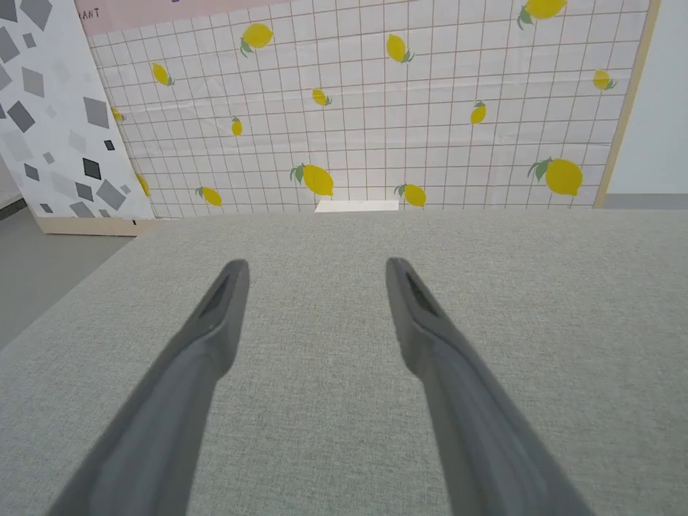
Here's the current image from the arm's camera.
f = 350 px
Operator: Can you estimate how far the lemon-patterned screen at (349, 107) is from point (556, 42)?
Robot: 17.6 inches
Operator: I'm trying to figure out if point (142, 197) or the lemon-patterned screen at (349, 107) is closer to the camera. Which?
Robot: the lemon-patterned screen at (349, 107)
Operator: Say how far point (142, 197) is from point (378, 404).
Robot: 46.1 inches
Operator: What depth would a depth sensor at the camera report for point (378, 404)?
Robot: 8.3 inches
